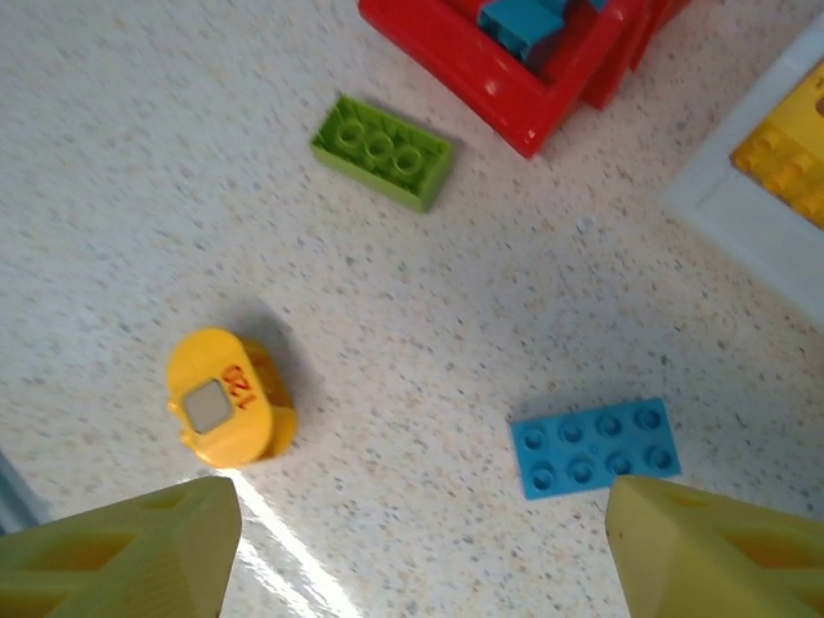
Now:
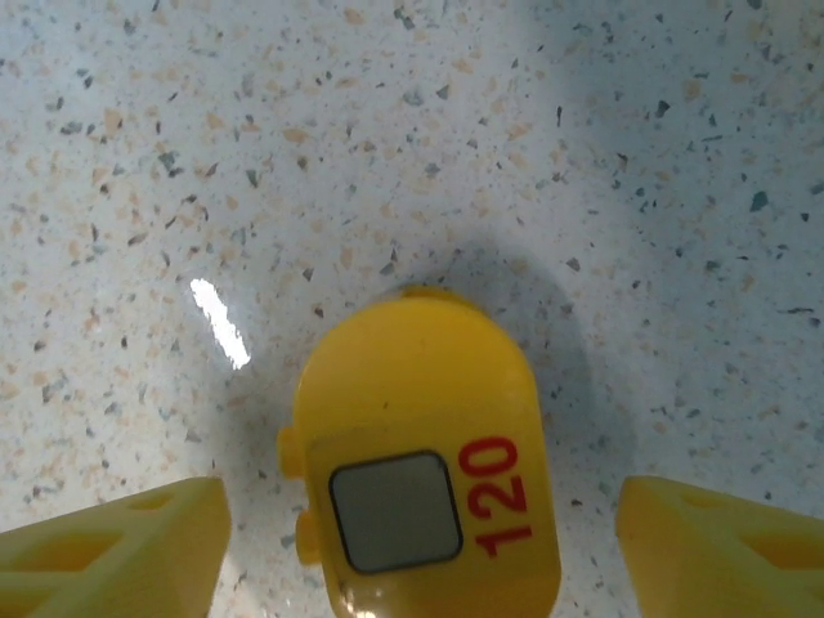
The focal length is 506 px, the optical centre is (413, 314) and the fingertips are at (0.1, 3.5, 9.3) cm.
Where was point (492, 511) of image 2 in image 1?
[239, 393]
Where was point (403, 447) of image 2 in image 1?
[203, 379]
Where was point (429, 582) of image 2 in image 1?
[225, 428]
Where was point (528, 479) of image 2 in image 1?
[247, 377]
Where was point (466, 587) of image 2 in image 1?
[238, 425]
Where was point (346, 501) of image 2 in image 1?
[190, 408]
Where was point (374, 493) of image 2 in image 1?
[198, 402]
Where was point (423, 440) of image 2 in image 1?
[209, 374]
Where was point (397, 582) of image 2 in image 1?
[214, 433]
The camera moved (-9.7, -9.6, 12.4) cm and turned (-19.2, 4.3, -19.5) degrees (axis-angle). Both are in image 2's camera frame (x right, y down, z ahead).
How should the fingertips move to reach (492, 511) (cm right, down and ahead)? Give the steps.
Match in image 1: (239, 393)
Lens distortion: small
With the camera's turn undone = (239, 393) rotated by (19.2, -4.3, 19.5) degrees = (203, 151)
Shift in y = 151 - 511 = -360 px
Pixels from centre = 151 - 314 = -163 px
Depth = (focal length · move down - pixels from centre · move ahead) / shift = (506 · (-9.6) - (-163) · 12.4) / (-360) = (-4857.6 - (-2021.2)) / (-360) = -2836.4 / (-360) = 7.9 cm
Right of the camera = (x - centre x) · depth / focal length = (492 - 413) · 7.9 / 506 = 1.2 cm
Down from the camera = (y - centre y) · depth / focal length = (511 - 314) · 7.9 / 506 = 3.1 cm
From the fingertips = (right, down, depth) - fingertips = (1.2, 3.1, 7.9) - (0.1, 3.5, 9.3) = (1.1, -0.4, -1.4) cm
Between the fingers? yes
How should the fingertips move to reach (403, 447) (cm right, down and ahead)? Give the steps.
Match in image 1: (203, 379)
Lens distortion: small
With the camera's turn undone = (203, 379) rotated by (19.2, -4.3, 19.5) degrees = (168, 123)
Shift in y = 123 - 447 = -324 px
Pixels from centre = 123 - 314 = -191 px
Depth = (focal length · move down - pixels from centre · move ahead) / shift = (506 · (-9.6) - (-191) · 12.4) / (-324) = (-4857.6 - (-2368.4)) / (-324) = -2489.2 / (-324) = 7.7 cm
Right of the camera = (x - centre x) · depth / focal length = (403 - 413) · 7.7 / 506 = -0.2 cm
Down from the camera = (y - centre y) · depth / focal length = (447 - 314) · 7.7 / 506 = 2.0 cm
From the fingertips = (right, down, depth) - fingertips = (-0.2, 2.0, 7.7) - (0.1, 3.5, 9.3) = (-0.3, -1.5, -1.6) cm
Between the fingers? no
